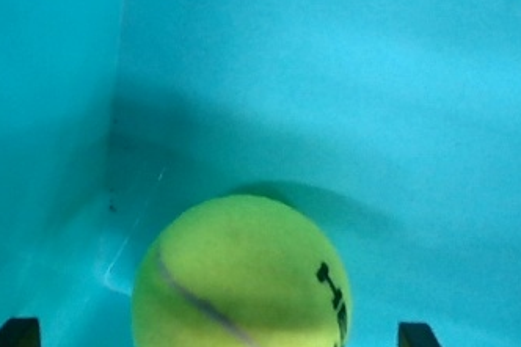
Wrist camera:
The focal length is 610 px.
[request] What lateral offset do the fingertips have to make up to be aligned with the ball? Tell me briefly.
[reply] Probably 0.4cm right.
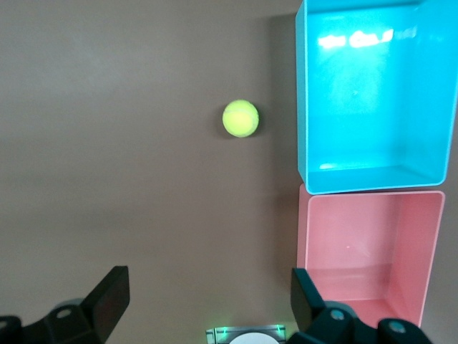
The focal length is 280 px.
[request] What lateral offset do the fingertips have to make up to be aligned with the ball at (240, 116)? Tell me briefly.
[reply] Probably 3.1cm right.
